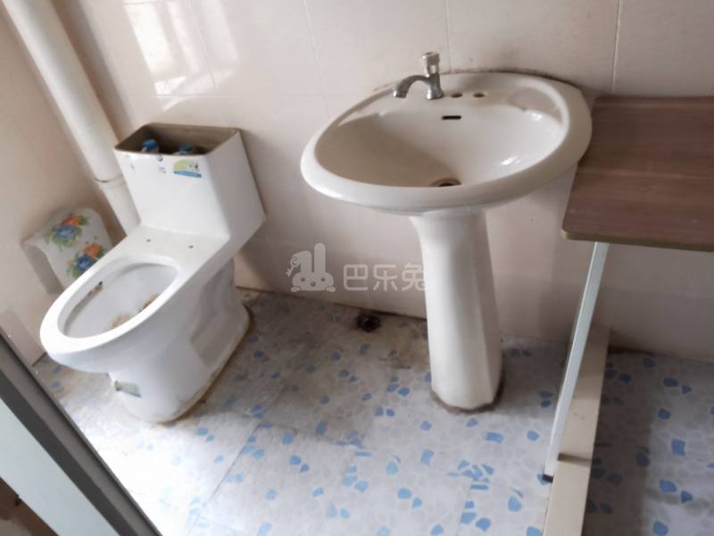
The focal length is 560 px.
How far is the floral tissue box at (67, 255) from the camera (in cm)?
196.8
